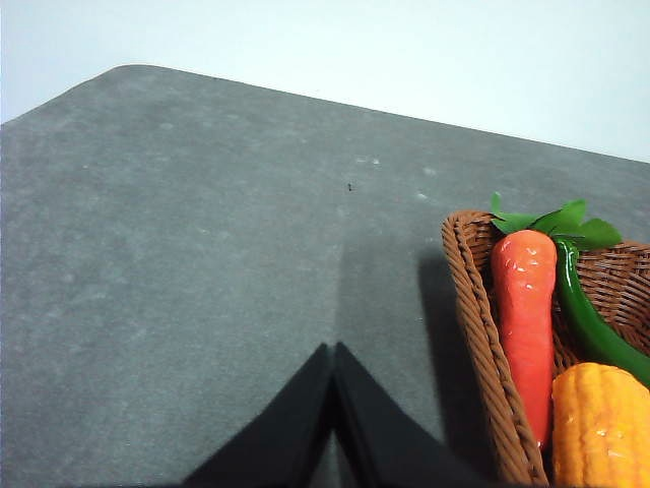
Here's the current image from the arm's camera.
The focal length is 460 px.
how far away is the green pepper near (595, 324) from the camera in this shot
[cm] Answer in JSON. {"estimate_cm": 30.0}
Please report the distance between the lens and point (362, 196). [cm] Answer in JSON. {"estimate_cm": 47.6}
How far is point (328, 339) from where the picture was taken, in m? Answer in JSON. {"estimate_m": 0.299}
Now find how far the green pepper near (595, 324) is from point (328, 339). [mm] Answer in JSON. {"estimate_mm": 173}
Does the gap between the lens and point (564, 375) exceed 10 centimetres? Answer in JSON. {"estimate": true}
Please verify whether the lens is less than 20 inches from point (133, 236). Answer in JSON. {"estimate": true}
